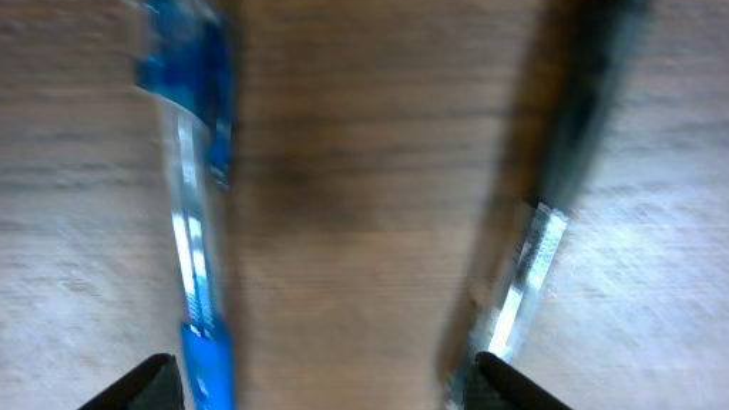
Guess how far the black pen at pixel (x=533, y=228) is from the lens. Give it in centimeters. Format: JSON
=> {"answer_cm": 11.1}
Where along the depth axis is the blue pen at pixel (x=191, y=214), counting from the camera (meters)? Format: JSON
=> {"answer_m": 0.102}
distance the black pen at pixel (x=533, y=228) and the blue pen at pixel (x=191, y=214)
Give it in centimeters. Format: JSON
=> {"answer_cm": 7.9}
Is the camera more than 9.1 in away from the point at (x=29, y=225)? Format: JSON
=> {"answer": false}
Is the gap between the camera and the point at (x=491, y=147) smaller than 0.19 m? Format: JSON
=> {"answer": true}
